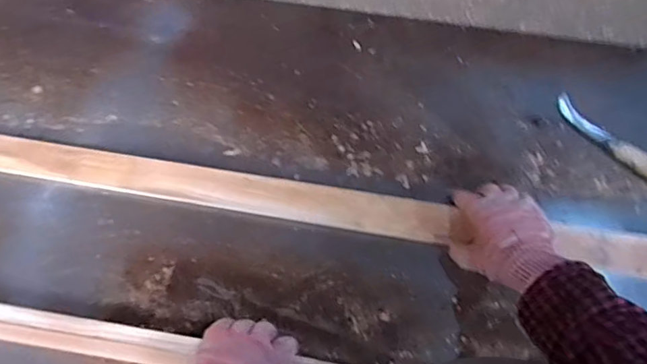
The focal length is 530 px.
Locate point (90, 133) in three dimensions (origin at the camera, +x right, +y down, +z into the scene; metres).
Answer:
(-0.319, -0.066, 0.723)

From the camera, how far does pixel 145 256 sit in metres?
0.67

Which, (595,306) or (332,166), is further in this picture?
(332,166)

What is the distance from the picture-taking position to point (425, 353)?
25.04 inches

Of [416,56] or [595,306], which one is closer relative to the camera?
[595,306]

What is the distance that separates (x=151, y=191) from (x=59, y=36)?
29.5 centimetres

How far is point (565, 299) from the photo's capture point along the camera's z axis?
512 mm

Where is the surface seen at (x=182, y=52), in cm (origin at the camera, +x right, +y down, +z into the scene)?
(-20.3, -18.6, 75.7)

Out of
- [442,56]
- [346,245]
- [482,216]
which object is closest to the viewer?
[482,216]

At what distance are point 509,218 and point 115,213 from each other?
47.9 cm

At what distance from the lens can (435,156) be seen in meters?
0.71

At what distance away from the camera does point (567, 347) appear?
1.629ft

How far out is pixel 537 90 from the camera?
727mm

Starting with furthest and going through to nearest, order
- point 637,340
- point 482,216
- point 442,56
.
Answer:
point 442,56
point 482,216
point 637,340

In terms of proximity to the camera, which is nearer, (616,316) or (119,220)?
(616,316)

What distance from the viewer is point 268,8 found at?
2.534ft

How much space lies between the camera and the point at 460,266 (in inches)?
25.89

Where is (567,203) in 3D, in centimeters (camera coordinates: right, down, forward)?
(30.8, 2.7, 68.1)

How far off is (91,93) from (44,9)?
6.56 inches

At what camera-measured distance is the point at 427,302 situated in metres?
0.65

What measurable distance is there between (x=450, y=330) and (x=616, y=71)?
45.1 cm

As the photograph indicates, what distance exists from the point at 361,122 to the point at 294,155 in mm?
102

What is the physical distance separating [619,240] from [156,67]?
0.65m
